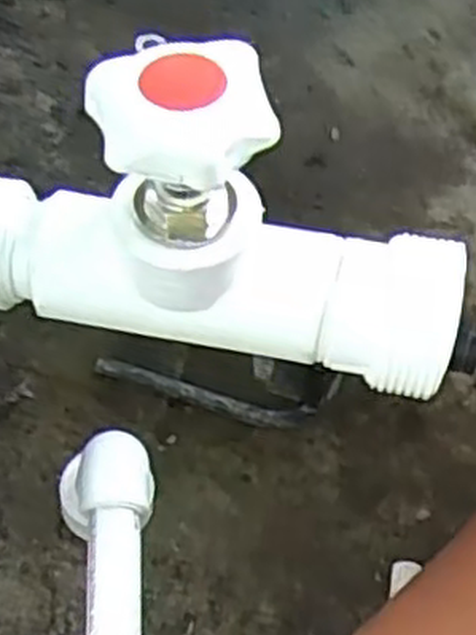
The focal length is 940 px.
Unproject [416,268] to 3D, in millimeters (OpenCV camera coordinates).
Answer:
(56, -15, 300)

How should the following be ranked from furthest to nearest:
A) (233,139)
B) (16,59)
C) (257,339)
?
(16,59), (257,339), (233,139)

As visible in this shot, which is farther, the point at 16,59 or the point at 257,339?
the point at 16,59

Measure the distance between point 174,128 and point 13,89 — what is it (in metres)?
0.669

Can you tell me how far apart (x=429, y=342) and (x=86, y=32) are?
695 millimetres

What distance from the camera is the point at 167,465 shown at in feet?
2.172

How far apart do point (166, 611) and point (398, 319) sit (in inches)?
15.07

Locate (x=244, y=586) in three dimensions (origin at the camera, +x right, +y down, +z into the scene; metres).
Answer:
(0.004, 0.181, 0.619)

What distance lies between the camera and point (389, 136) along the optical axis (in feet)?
2.872

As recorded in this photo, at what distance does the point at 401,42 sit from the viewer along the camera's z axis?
94.7 cm

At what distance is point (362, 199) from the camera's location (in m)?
0.831

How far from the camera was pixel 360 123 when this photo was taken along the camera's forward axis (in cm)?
87.9

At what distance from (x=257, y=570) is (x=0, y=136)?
0.443 m

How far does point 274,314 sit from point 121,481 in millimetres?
304

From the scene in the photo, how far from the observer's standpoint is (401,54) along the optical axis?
938mm

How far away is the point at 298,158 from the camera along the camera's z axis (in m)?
0.840

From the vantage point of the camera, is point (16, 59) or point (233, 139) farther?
point (16, 59)

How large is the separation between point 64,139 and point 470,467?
1.471ft

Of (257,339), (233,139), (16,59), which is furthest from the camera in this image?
(16,59)

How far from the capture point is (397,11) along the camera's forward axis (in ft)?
3.185

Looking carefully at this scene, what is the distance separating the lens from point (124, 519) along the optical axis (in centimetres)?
55.3

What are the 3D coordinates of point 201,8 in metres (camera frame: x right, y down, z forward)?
(-0.036, -0.302, 0.945)
